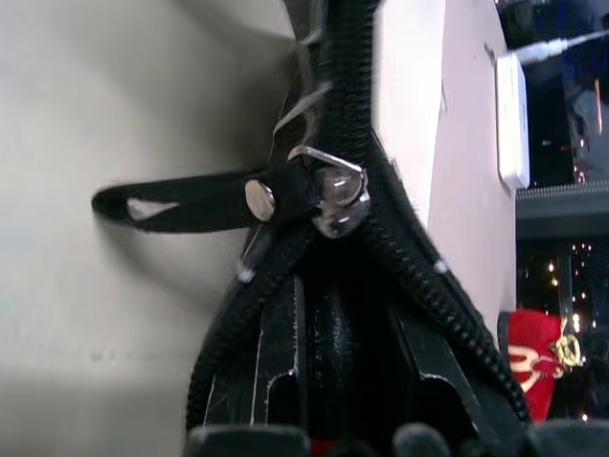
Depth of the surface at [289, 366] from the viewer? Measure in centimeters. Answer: 5.9 centimeters
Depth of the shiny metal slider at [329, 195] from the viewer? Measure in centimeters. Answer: 6.7 centimeters
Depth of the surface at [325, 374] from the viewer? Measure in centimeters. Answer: 7.1 centimeters
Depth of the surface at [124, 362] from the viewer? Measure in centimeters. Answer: 11.6 centimeters
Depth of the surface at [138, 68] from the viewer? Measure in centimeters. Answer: 12.7 centimeters
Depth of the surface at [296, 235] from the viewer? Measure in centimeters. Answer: 7.0 centimeters
